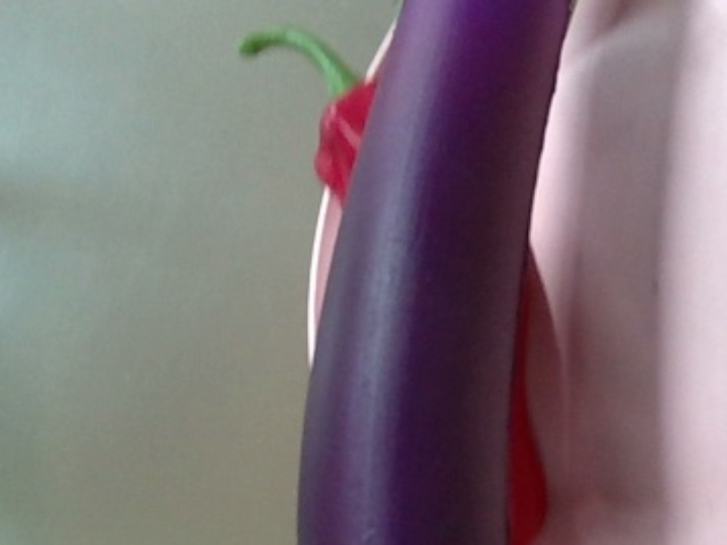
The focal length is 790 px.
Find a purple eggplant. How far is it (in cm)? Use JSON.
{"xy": [408, 396], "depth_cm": 11.6}
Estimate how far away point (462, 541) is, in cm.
11.5
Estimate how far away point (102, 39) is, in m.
0.51
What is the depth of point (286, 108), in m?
0.33
